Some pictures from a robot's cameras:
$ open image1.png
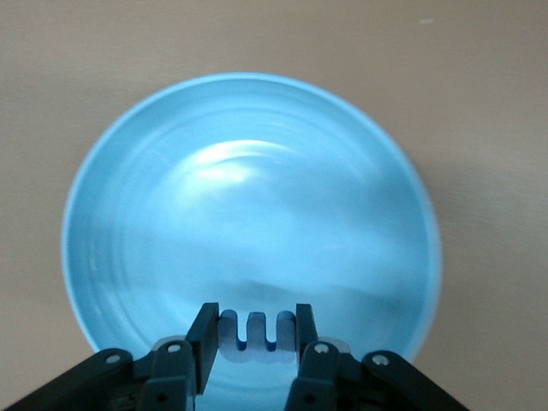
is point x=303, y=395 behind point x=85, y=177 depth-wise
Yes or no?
no

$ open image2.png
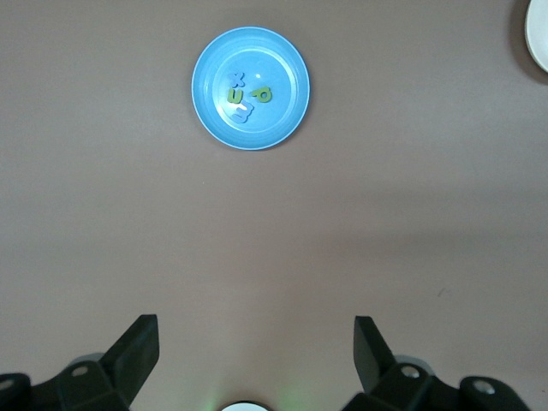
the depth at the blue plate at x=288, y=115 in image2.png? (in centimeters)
~57.6cm

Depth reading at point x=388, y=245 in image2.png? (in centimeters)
~62.5cm

